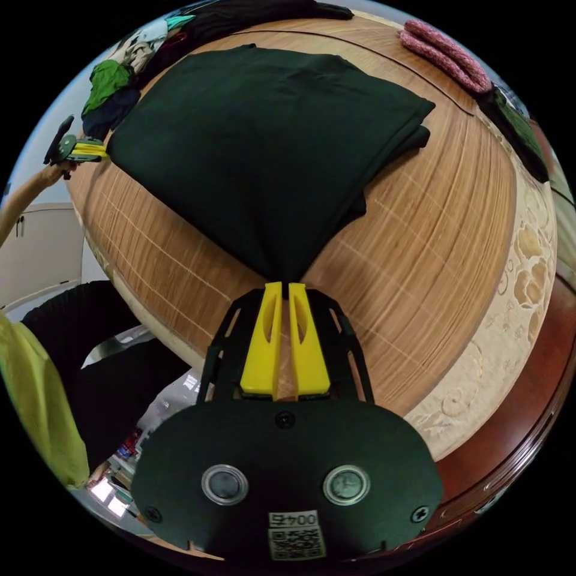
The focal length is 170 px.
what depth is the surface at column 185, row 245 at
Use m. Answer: ~0.194 m
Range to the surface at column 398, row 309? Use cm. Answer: ~18.1 cm
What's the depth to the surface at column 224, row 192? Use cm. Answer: ~15.5 cm
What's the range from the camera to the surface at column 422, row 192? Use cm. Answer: ~14.7 cm
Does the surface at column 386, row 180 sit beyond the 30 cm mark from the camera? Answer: No
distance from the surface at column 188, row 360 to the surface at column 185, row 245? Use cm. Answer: ~18.3 cm
